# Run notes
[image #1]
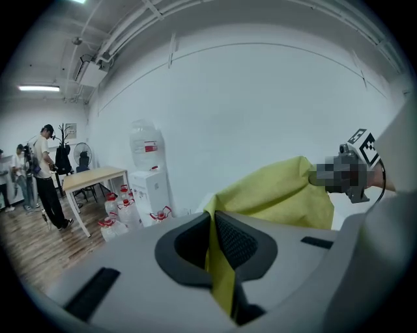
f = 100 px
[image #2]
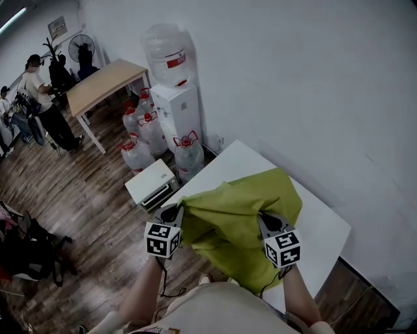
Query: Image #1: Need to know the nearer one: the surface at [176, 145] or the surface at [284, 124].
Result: the surface at [284, 124]
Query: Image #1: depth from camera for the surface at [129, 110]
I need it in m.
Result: 1.094 meters
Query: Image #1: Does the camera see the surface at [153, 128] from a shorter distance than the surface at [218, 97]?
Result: nope
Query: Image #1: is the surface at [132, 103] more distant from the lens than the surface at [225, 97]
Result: yep
